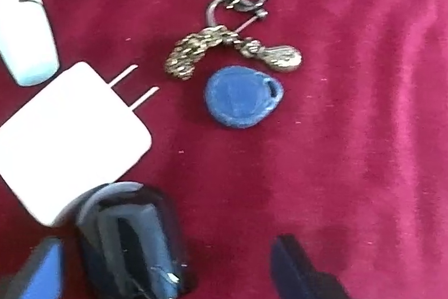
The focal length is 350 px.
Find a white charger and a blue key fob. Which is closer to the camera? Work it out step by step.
White charger: pixel (72, 142), depth ~ 12.0 cm
Blue key fob: pixel (242, 96), depth ~ 14.3 cm
Depths: 12.0 < 14.3
Closer to the camera: white charger
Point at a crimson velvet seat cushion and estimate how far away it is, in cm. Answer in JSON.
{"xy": [427, 152], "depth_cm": 14.5}
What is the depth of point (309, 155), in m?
0.14
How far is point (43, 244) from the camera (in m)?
0.10
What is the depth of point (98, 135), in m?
0.12
